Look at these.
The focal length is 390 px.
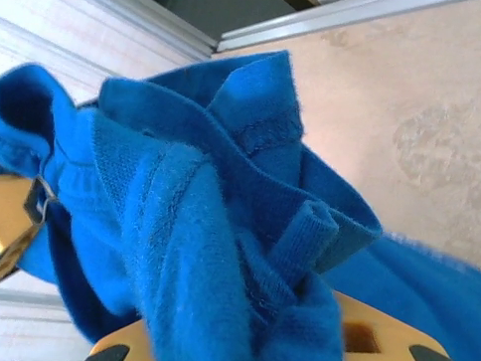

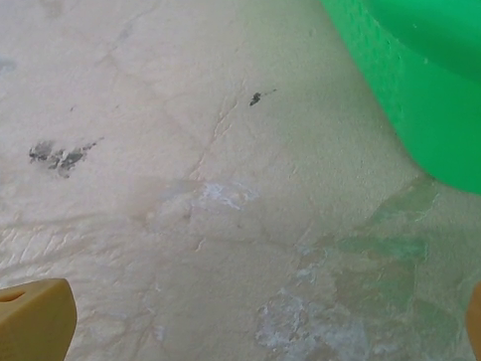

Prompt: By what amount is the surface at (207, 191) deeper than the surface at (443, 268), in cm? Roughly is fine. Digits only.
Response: 3

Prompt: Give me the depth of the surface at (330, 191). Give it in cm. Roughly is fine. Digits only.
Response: 16

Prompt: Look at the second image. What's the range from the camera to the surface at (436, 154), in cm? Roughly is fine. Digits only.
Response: 14

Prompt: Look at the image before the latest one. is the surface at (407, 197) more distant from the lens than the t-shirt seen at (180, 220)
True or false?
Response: true

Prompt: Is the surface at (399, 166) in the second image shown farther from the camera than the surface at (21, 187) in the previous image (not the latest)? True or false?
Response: false

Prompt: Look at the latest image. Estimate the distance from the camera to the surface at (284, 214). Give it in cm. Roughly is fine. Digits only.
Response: 16

